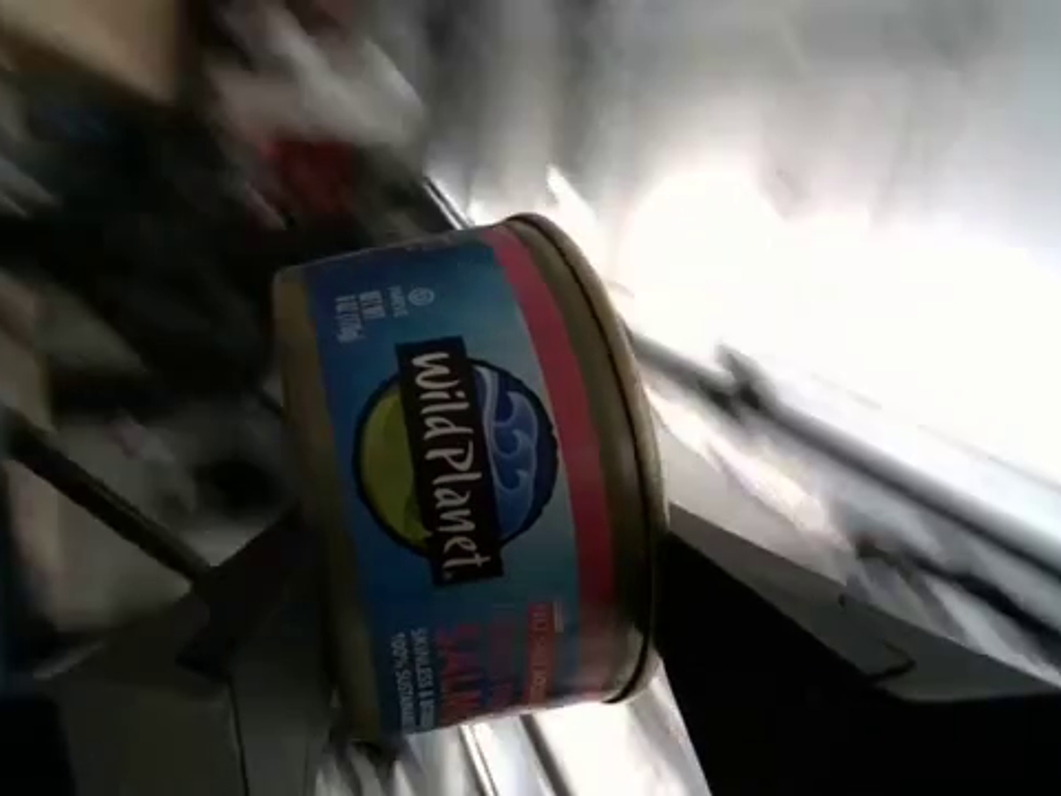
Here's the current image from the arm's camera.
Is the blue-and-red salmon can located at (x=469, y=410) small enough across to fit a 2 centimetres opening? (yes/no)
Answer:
no
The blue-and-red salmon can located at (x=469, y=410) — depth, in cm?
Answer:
9 centimetres
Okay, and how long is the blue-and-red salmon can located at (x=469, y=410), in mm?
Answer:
66 millimetres
